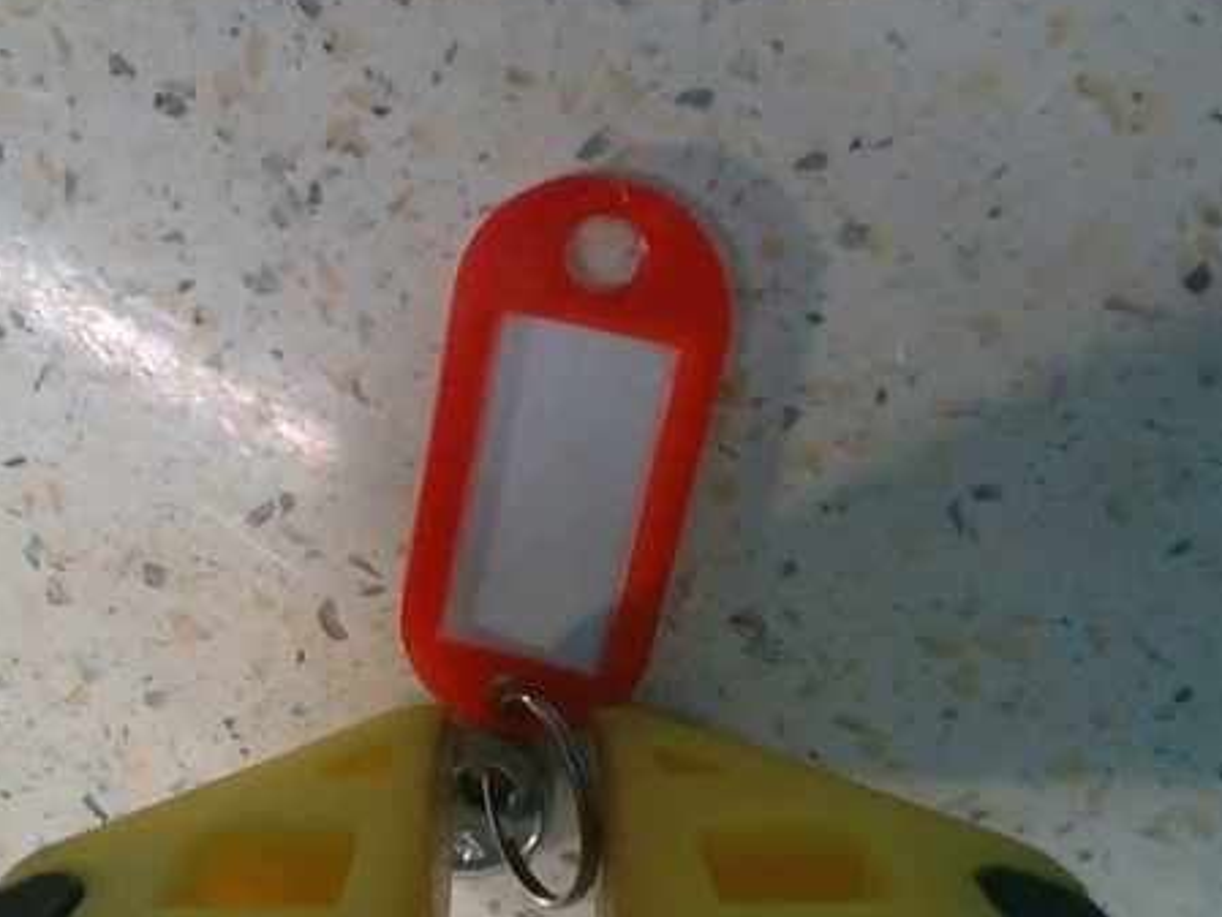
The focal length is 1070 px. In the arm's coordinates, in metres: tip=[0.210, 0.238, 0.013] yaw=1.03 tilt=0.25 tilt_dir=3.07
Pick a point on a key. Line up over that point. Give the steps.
Key: at (570, 431)
Spot straight below the gripper: (522, 748)
Error right in the picture: about 0.004 m
Error up in the picture: about 0.029 m
Picture right, in the arm's axes = (cos(yaw), sin(yaw)) = (cos(1.03), sin(1.03)) = (0.515, 0.857)
Picture up, in the arm's axes = (-sin(yaw), cos(yaw)) = (-0.857, 0.515)
Move = error right * picture right + error up * picture up = 0.004 * (0.515, 0.857) + 0.029 * (-0.857, 0.515) = (-0.023, 0.018) m
New position = tip + move = (0.210, 0.238) + (-0.023, 0.018) = (0.187, 0.256) m
Distance to move = sqrt((-0.023)^2 + 0.018^2) = 0.029 m
Lined up already (within 0.02 m)? 0.029 >= 0.02, so no
